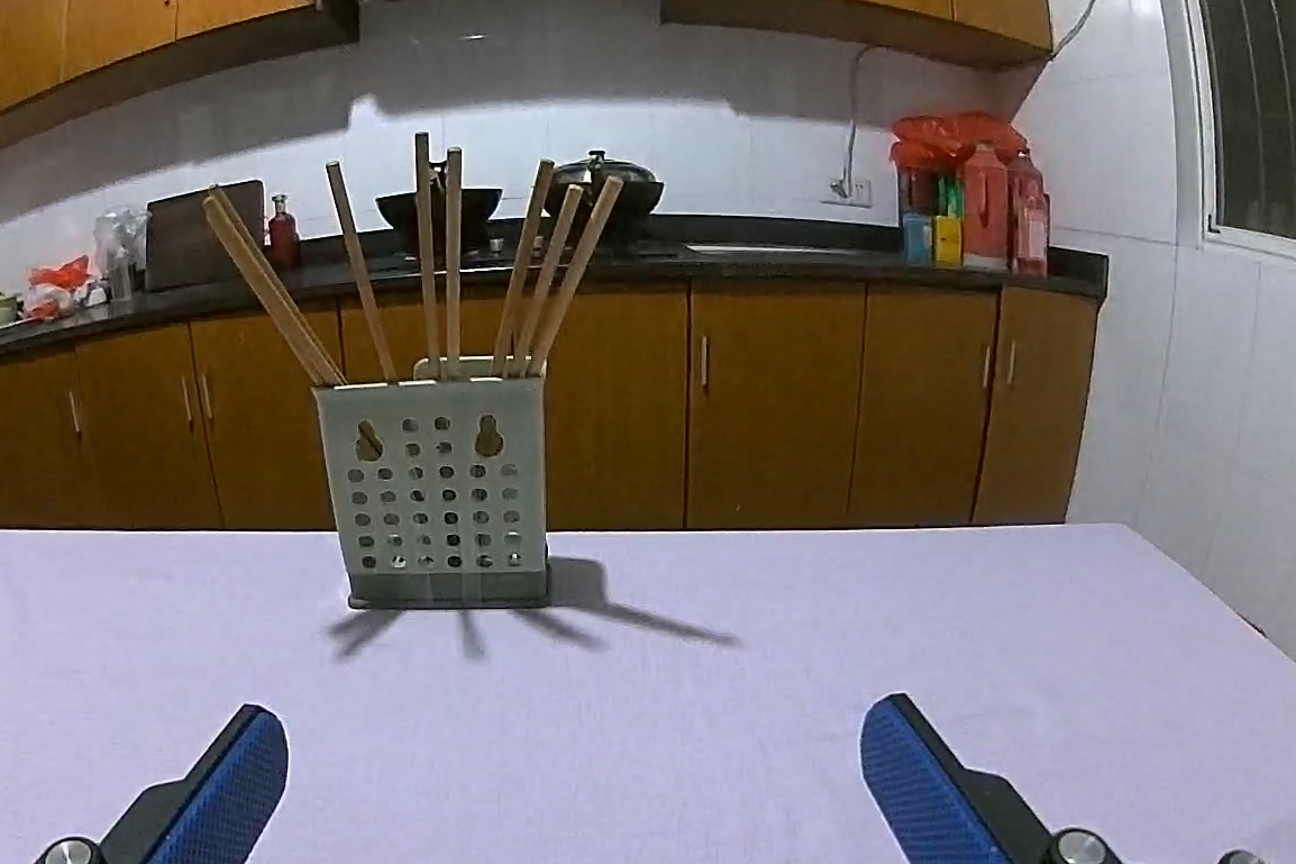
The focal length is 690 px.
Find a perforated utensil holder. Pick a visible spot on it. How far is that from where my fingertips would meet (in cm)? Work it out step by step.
Where the fingertips would meet: at (582, 698), depth ≈ 12.9 cm
Perforated utensil holder: at (437, 470), depth ≈ 39.4 cm
Forward = object depth - fingertip depth = 39.4 - 12.9 = 26.5 cm
Right of the fingertips ≈ -8.2 cm
Down from the fingertips ≈ -5.8 cm
Total distance = √(forward² + right² + down²) = √(26.5² + (-8.2)² + (-5.8)²) = 28.3 cm
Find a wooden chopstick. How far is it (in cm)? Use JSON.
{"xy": [567, 292], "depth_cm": 34.2}
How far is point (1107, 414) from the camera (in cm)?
145.4
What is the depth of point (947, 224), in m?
1.67
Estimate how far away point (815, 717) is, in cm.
32.4
